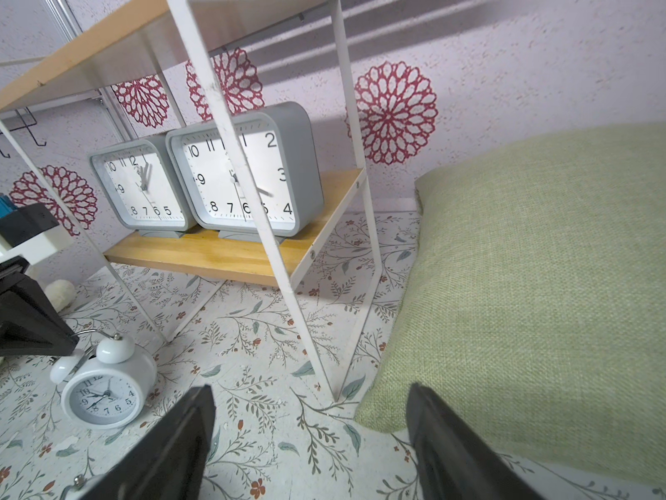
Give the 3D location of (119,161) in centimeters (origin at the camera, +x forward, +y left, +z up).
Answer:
(31.1, 25.7, 9.8)

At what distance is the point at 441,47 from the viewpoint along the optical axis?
45.4cm

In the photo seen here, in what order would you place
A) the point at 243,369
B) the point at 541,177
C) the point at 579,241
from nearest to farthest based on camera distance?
the point at 579,241
the point at 541,177
the point at 243,369

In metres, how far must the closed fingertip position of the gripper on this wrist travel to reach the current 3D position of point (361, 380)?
0.243

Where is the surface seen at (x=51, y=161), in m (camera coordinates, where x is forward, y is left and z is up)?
(0.628, 0.698, 0.204)

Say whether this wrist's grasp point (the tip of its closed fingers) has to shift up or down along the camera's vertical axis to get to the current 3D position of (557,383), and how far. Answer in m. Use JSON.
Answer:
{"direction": "down", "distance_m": 0.027}

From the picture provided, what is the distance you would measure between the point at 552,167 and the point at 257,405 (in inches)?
15.35

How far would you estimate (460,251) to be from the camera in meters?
0.272

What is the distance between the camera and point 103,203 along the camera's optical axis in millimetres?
741

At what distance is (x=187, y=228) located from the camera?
30.2cm

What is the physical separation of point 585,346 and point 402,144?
44.8cm

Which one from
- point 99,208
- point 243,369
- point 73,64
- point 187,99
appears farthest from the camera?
point 99,208

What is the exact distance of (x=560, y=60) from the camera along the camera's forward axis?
422 millimetres

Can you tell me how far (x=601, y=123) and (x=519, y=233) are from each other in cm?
34.9

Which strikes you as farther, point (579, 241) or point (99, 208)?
point (99, 208)

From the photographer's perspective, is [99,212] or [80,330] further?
[99,212]

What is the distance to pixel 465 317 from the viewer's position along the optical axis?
0.221m

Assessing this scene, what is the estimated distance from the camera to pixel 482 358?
20.3cm

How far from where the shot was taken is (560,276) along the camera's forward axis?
0.210 metres

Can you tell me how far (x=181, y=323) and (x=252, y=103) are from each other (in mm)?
459

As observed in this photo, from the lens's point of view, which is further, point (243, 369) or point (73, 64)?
point (243, 369)

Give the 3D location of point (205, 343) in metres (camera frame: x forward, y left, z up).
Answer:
(0.405, 0.192, -0.130)

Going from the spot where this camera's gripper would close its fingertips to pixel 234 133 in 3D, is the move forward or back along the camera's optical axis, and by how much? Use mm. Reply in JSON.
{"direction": "forward", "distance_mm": 59}

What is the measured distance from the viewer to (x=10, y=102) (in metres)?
0.228

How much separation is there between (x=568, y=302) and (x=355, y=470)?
21.1 centimetres

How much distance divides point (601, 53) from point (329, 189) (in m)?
0.416

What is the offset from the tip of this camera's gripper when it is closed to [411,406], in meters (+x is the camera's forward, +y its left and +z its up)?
(0.005, -0.034, -0.002)
